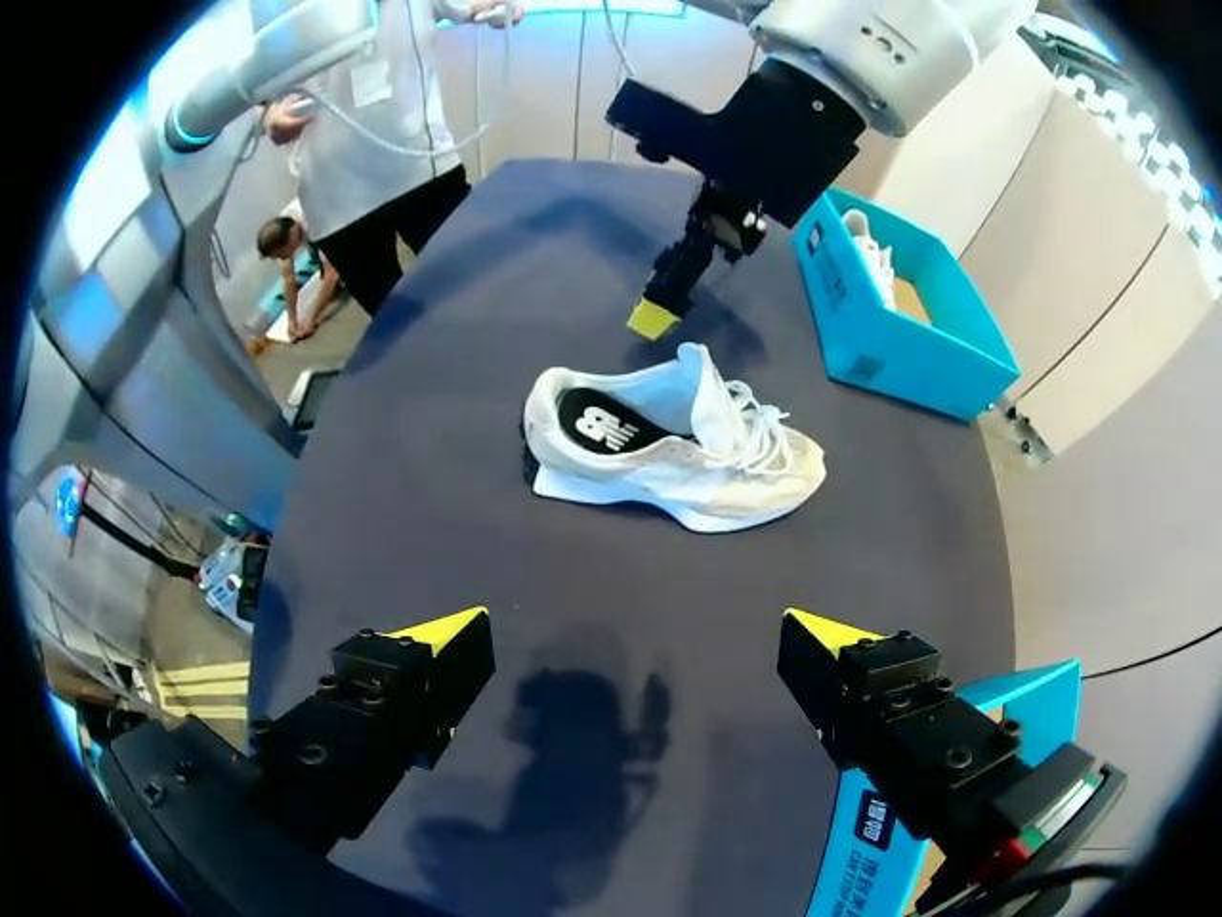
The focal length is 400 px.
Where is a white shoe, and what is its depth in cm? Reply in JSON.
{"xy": [711, 461], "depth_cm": 31.5}
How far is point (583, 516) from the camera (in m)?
0.374
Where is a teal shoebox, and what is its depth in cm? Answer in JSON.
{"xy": [898, 325], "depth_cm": 37.7}
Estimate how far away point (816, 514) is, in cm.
40.0
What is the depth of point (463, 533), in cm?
35.3
